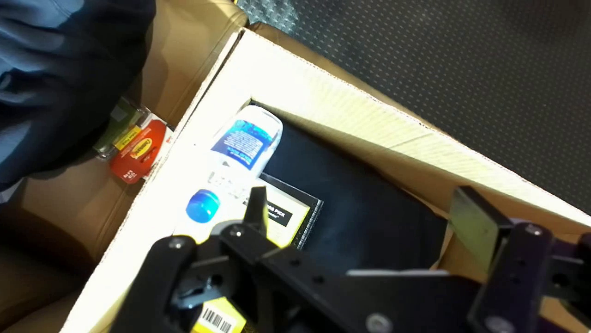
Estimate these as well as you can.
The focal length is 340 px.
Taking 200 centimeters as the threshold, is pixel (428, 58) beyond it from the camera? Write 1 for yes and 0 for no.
0
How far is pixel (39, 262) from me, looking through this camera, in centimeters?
approximately 48.4 centimeters
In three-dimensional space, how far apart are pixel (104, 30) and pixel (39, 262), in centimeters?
approximately 34.1 centimeters
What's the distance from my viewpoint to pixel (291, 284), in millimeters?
approximately 84 millimeters
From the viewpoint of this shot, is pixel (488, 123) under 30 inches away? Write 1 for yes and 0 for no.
0
